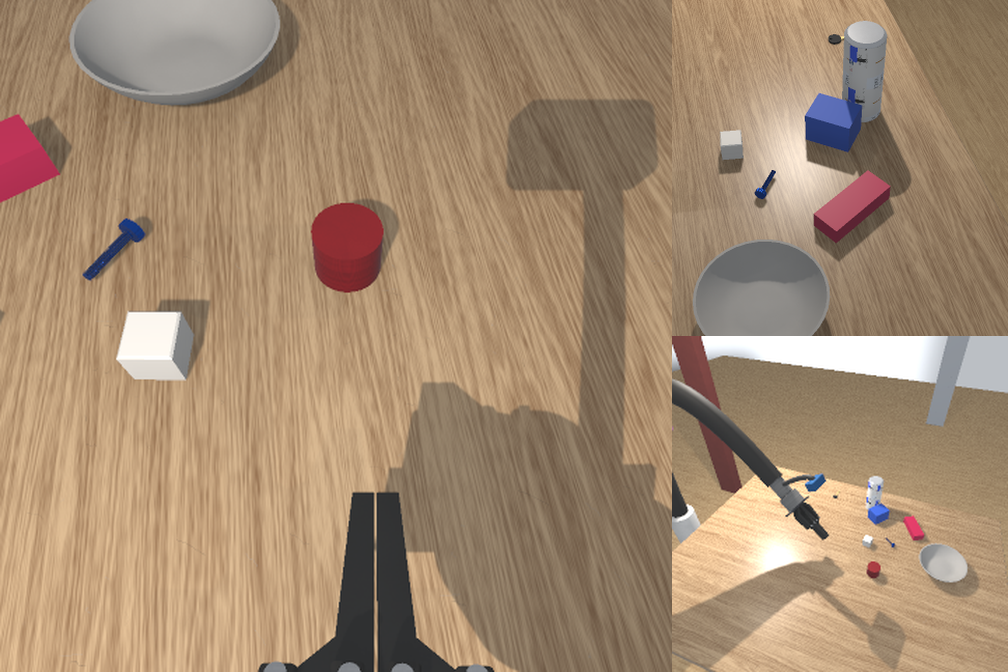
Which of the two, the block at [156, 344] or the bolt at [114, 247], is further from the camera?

the bolt

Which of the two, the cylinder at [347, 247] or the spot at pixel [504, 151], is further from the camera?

the spot at pixel [504, 151]

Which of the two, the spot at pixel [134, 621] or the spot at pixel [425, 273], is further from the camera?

the spot at pixel [425, 273]

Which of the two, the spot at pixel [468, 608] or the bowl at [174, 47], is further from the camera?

the bowl at [174, 47]

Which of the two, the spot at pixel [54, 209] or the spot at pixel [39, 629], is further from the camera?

the spot at pixel [54, 209]

